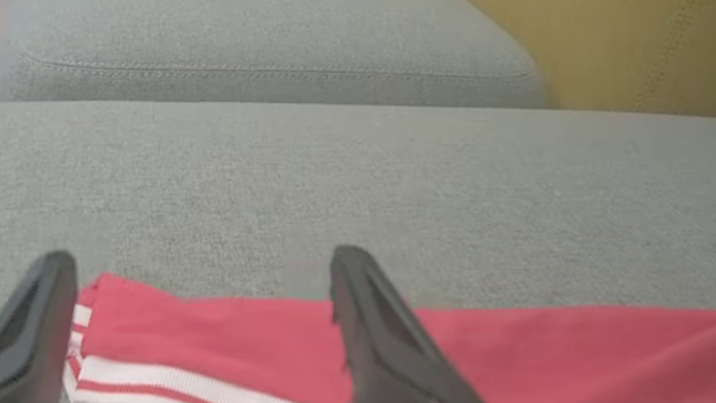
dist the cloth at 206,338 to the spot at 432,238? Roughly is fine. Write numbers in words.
fourteen centimetres
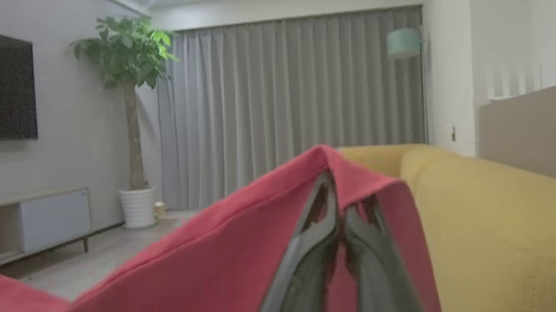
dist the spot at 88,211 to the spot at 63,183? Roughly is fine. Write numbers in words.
forty-nine centimetres
